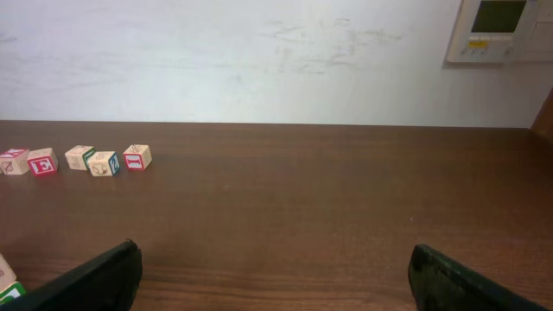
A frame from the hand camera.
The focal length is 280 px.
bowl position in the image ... Not in the image
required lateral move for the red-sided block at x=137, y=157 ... left
